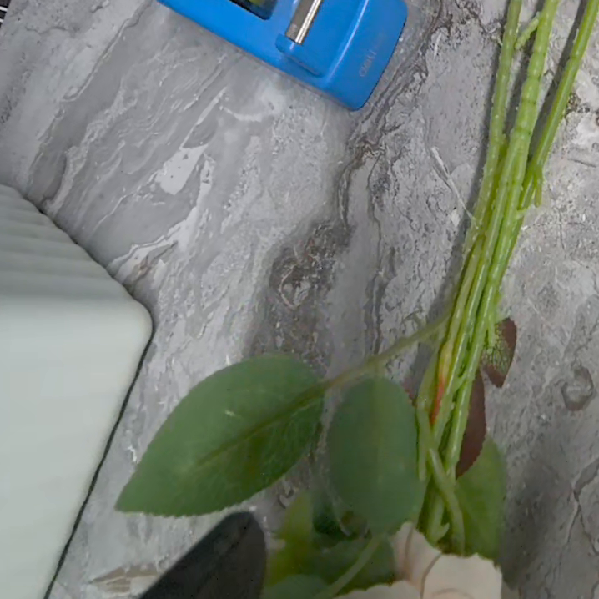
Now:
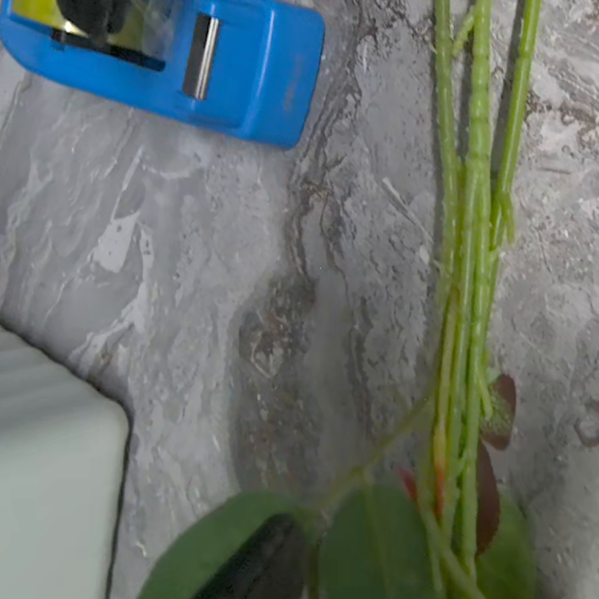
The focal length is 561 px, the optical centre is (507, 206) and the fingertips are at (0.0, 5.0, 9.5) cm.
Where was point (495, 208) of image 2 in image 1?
[528, 176]
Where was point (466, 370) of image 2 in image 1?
[479, 305]
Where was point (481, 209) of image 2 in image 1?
[516, 174]
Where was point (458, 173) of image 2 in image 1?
[501, 146]
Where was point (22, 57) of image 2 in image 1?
out of view
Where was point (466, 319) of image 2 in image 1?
[486, 262]
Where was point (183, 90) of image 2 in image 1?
[285, 34]
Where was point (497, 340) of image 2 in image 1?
[507, 298]
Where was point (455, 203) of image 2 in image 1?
[493, 169]
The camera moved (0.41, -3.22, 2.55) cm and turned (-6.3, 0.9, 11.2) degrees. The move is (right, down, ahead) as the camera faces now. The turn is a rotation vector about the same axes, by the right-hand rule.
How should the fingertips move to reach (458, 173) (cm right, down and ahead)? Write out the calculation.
In image 1: (501, 146)
Lens distortion: small
Corrected for the turn = (501, 146) rotated by (6.3, -0.9, -11.2) degrees = (474, 86)
Parallax in y = 86 - 173 = -87 px
Pixels from centre = 86 - 206 = -120 px
Depth = (focal length · move down - pixels from centre · move ahead) / parallax = (561 · (-3.22) - (-120) · 2.55) / (-87) = (-1806.42 - (-306)) / (-87) = -1500.42 / (-87) = 17.2 cm
Right of the camera = (x - centre x) · depth / focal length = (458 - 507) · 17.2 / 561 = -1.5 cm
Down from the camera = (y - centre y) · depth / focal length = (173 - 206) · 17.2 / 561 = -1.0 cm
From the fingertips = (right, down, depth) - fingertips = (-1.5, -1.0, 17.2) - (0.0, 5.0, 9.5) = (-1.5, -6.0, 7.7) cm
Would the fingertips close on that exact spot? no
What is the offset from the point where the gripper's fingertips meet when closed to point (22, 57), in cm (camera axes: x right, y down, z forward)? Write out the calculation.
In image 1: out of view, so can't triangulate
Depth by eye ≈ 20.2 cm
Right of the camera ≈ -17.5 cm
Down from the camera ≈ -5.0 cm
From the fingertips = (right, down, depth) - fingertips = (-17.5, -5.0, 20.2) - (0.0, 5.0, 9.5) = (-17.5, -10.0, 10.7) cm
Would the fingertips close on that exact spot? no
